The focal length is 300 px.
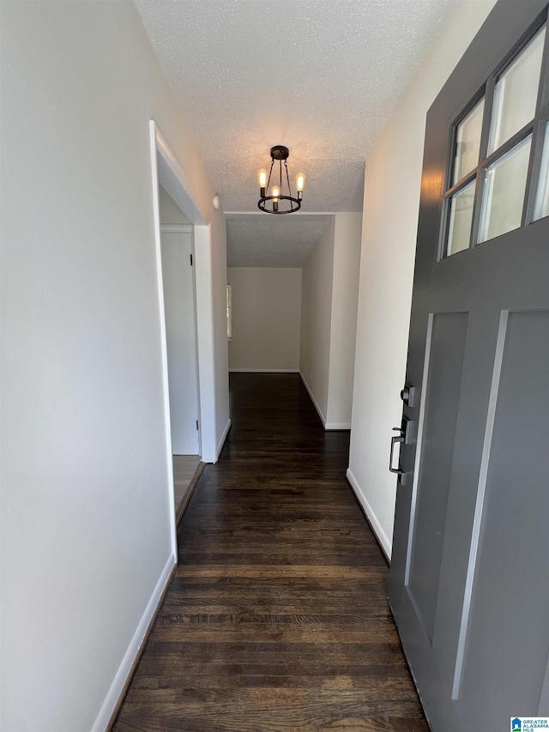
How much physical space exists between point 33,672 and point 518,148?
1703mm

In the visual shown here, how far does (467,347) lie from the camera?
87cm

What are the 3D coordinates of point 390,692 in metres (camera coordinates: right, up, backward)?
(0.44, -1.22, -1.13)

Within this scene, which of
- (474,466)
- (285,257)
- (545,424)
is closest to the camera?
(545,424)

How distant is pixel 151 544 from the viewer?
1.38m

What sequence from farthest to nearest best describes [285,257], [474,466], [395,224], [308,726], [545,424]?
[285,257] > [395,224] > [308,726] > [474,466] > [545,424]

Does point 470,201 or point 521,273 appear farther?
point 470,201

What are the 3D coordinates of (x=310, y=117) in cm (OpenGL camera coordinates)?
(21, 145, -176)

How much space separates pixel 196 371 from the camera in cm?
277

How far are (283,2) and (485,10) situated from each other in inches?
27.4

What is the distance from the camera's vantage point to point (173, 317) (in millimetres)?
2719

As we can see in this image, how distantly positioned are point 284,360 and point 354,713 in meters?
6.57

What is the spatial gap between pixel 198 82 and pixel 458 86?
123cm

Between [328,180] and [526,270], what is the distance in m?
2.35

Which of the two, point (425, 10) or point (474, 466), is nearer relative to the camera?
point (474, 466)

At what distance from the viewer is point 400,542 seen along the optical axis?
4.27 ft

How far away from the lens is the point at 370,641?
4.28ft

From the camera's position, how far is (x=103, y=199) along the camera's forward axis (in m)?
0.96

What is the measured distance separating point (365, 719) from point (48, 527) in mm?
1244

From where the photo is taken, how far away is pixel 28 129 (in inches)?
26.2

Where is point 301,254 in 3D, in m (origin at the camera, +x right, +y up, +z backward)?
(0.50, 2.05, -5.55)

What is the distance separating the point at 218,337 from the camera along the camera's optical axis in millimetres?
3068

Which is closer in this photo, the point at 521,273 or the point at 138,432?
the point at 521,273
